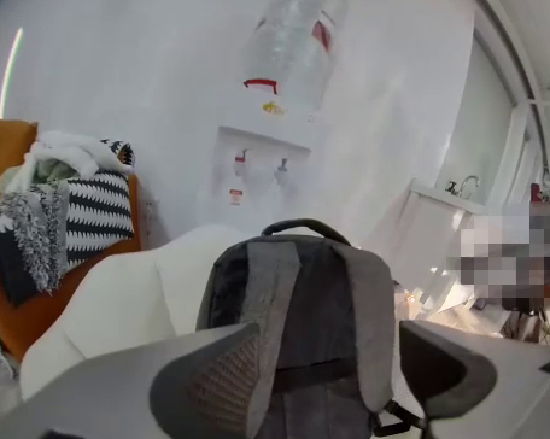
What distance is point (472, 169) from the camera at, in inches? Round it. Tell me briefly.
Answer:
The range from the camera to point (472, 169) is 37 in.
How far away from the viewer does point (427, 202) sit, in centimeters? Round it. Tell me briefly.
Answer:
The camera is separated from point (427, 202) by 76 cm.
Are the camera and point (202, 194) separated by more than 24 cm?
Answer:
yes
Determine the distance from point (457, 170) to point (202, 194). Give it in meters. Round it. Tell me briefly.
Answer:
The Euclidean distance from point (457, 170) to point (202, 194) measures 1.60 m.
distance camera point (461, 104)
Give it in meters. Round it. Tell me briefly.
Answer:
Point (461, 104) sits 0.75 m from the camera.
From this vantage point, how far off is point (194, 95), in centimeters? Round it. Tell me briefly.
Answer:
Point (194, 95) sits 63 cm from the camera.
